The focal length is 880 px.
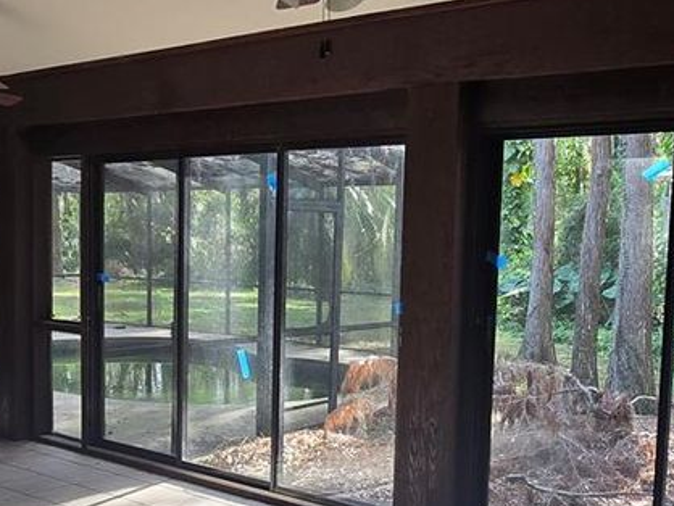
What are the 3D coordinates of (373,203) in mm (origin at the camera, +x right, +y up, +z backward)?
(201, 261, -4910)

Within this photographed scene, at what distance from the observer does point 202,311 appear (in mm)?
5760

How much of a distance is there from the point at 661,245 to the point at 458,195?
966mm

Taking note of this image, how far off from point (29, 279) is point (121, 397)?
1.18 meters

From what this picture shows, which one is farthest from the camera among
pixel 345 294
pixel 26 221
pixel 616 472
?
pixel 26 221

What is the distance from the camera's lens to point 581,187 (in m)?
4.18

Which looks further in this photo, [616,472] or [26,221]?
[26,221]

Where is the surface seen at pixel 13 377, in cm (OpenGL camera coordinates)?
(-245, -96, -659)

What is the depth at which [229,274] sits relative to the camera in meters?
5.60

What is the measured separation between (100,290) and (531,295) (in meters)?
3.34

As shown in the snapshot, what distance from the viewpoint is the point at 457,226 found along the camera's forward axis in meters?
4.30

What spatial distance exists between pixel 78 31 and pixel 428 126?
7.59 feet

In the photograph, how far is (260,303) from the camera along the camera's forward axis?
17.8 feet

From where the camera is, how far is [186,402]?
5812mm

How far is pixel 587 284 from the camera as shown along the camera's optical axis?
4135 mm

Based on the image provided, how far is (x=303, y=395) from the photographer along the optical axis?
5.24m

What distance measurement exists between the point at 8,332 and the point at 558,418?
4.29 meters

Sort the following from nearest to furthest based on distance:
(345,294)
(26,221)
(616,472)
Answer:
(616,472) < (345,294) < (26,221)

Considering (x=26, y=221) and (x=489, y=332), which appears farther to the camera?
(x=26, y=221)

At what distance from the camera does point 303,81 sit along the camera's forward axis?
191 inches

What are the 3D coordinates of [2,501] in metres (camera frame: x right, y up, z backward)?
(-1.96, -1.47, -5.02)

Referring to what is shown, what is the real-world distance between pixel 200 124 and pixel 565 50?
2491 mm

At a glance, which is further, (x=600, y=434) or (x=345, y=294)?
(x=345, y=294)
